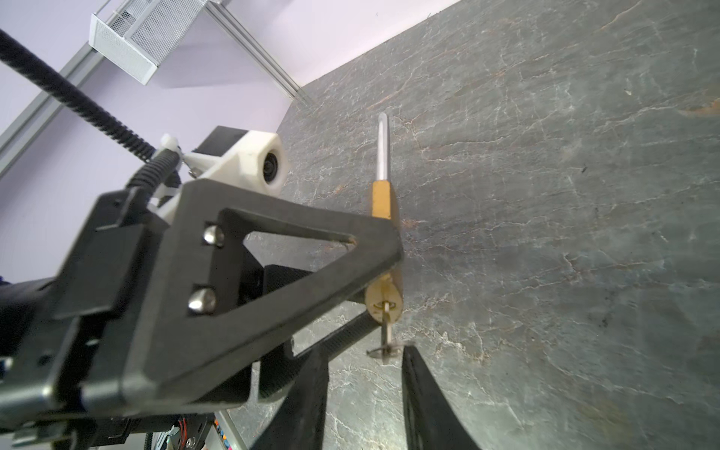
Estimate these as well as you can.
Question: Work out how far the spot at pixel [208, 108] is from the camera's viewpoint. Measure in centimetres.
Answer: about 69.4 cm

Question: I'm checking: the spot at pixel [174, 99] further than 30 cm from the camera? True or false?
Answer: true

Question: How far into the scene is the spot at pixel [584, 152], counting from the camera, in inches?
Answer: about 8.6 in

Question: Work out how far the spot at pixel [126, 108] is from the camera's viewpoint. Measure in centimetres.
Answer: about 58.2 cm

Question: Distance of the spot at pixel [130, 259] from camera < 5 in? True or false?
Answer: true

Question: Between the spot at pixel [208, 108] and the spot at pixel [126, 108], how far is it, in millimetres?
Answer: about 171 mm

